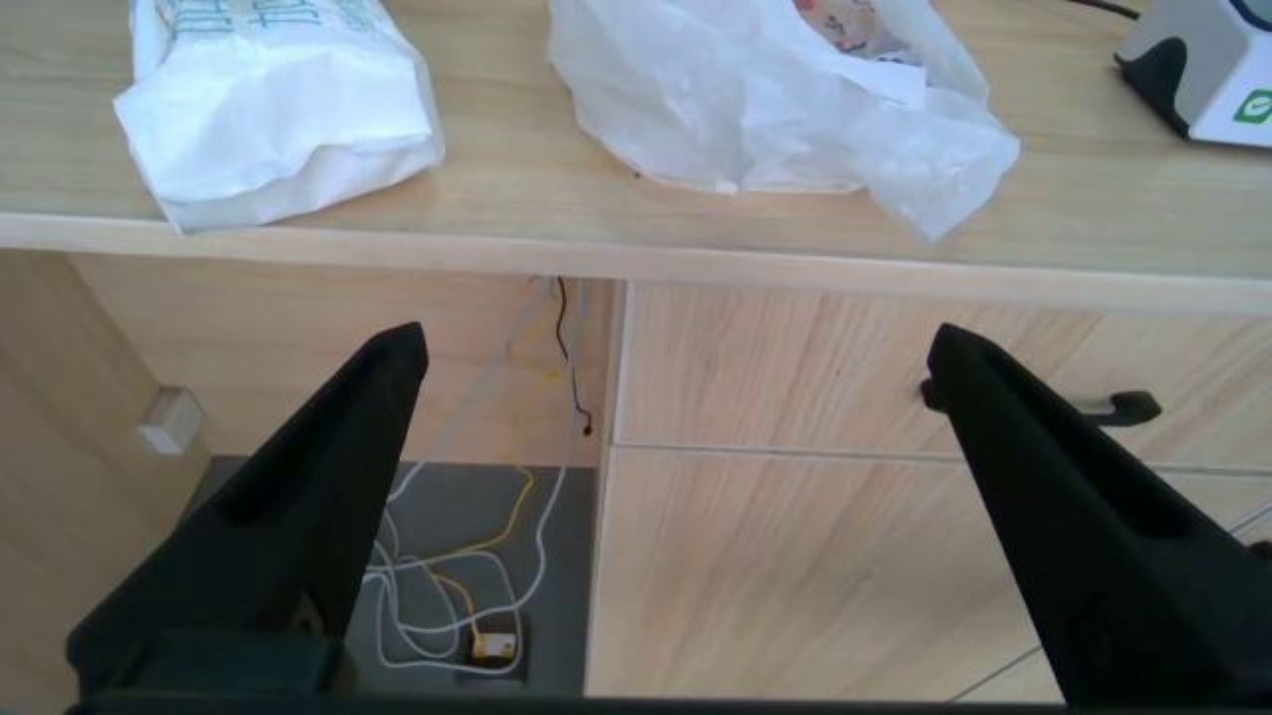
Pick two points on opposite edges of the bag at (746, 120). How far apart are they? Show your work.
Real size ~ 18.6 cm
Opposite edges: (579, 120), (994, 120)
Apparent size = 994 - 579 = 415 px
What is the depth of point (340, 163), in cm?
25.9
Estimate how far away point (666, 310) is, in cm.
31.9
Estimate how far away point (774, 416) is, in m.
0.373
